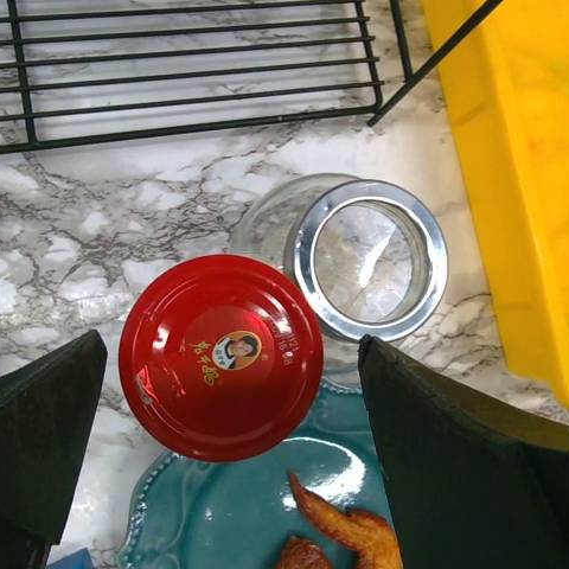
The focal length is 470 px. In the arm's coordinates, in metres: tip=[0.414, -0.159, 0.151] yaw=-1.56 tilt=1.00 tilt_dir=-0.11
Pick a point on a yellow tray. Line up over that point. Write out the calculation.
Yellow tray: at (534, 80)
Where the gripper would land: (226, 348)
Gap right in the picture: about 0.241 m
Gap up in the picture: about 0.187 m
Picture right, in the arm's axes = (cos(yaw), sin(yaw)) = (cos(-1.56), sin(-1.56)) = (0.011, -1.000)
Picture up, in the arm's axes = (-sin(yaw), cos(yaw)) = (1.000, 0.011)
Move = gap right * picture right + gap up * picture up = 0.241 * (0.011, -1.000) + 0.187 * (1.000, 0.011) = (0.190, -0.239) m
Target = tip + move = (0.414, -0.159) + (0.190, -0.239) = (0.604, -0.398) m
Distance to move = sqrt(0.190^2 + (-0.239)^2) = 0.305 m
Lined up to begin with (within 0.02 m)? 0.305 >= 0.02, so no
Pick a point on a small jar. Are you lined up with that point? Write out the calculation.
Small jar: at (357, 242)
Where the gripper would land: (226, 348)
Gap right in the picture: about 0.059 m
Gap up in the picture: about 0.043 m
Picture right, in the arm's axes = (cos(yaw), sin(yaw)) = (cos(-1.56), sin(-1.56)) = (0.011, -1.000)
Picture up, in the arm's axes = (-sin(yaw), cos(yaw)) = (1.000, 0.011)
Move = gap right * picture right + gap up * picture up = 0.059 * (0.011, -1.000) + 0.043 * (1.000, 0.011) = (0.044, -0.059) m
Target = tip + move = (0.414, -0.159) + (0.044, -0.059) = (0.458, -0.218) m
Distance to move = sqrt(0.044^2 + (-0.059)^2) = 0.074 m
Lined up (within 0.02 m)? 0.074 >= 0.02, so no
